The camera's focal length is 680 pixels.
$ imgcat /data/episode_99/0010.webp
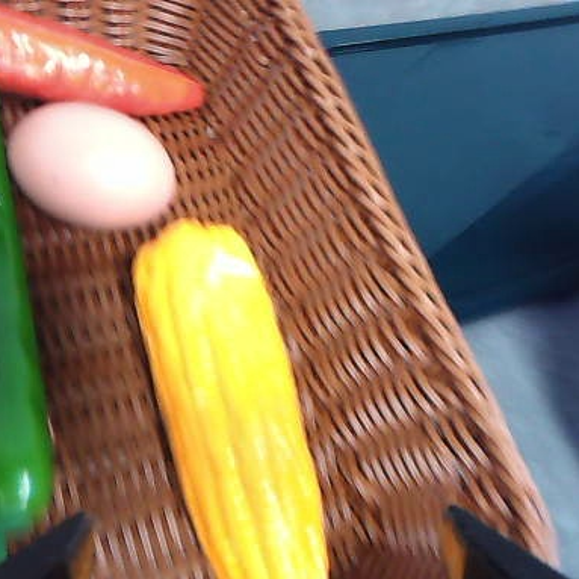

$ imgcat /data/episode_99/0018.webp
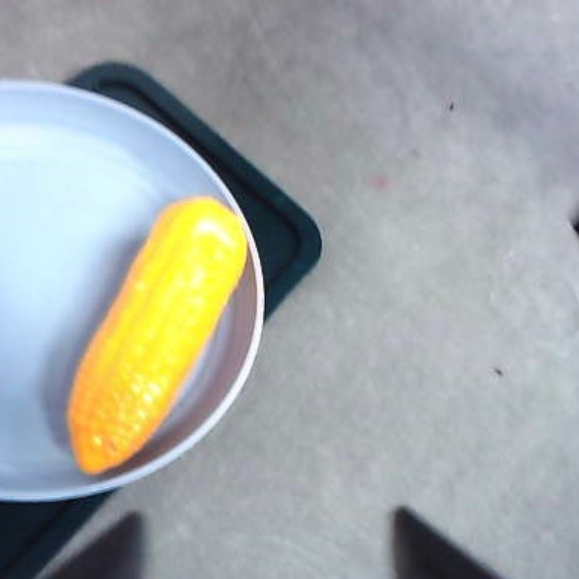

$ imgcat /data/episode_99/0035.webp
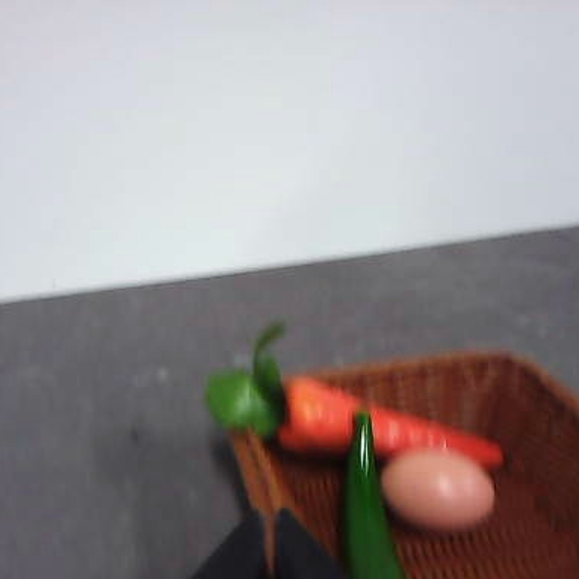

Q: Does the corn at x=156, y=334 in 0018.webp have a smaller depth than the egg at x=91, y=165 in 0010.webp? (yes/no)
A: No
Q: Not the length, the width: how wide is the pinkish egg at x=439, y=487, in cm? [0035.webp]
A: 5.7 cm
